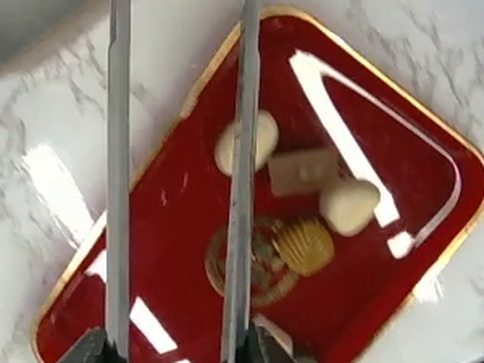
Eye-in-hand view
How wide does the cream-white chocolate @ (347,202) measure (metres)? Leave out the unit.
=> 0.032
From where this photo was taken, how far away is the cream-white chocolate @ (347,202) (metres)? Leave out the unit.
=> 0.339
